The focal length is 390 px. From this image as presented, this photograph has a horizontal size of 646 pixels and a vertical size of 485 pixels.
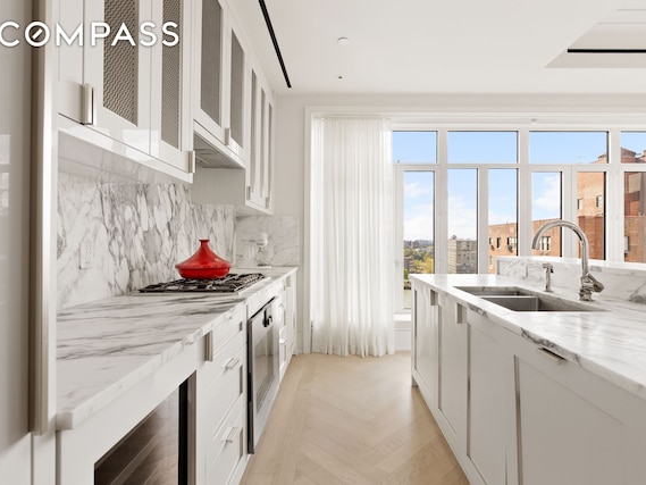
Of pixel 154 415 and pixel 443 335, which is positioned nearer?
pixel 154 415

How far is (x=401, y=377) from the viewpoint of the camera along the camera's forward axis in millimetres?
3273

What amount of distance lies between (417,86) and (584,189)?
2.32 metres

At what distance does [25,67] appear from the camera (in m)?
0.52

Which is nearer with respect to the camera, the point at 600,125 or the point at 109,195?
the point at 109,195

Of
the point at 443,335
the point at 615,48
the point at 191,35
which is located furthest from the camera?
the point at 615,48

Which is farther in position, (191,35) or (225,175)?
(225,175)

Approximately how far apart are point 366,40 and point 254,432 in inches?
108

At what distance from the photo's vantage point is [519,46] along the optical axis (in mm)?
3014

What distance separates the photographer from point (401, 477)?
187 centimetres

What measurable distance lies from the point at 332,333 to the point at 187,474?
2.90 metres

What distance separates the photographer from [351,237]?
4042mm

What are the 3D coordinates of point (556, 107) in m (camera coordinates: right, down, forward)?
(2.43, -1.40, 4.00)

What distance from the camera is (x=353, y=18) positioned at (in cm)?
270

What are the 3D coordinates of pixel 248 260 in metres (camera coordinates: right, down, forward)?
(-0.73, 0.18, 3.89)

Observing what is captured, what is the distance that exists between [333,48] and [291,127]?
1107mm

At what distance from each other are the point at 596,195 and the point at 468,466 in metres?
3.98

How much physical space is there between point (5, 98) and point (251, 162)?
2432 mm

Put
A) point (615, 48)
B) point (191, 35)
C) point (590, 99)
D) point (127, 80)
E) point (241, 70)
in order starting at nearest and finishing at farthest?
point (127, 80) < point (191, 35) < point (241, 70) < point (615, 48) < point (590, 99)

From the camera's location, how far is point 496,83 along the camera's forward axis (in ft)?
12.3

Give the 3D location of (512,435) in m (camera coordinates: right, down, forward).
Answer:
(0.61, 0.62, 1.24)

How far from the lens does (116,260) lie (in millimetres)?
1778

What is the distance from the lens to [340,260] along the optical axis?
405 cm
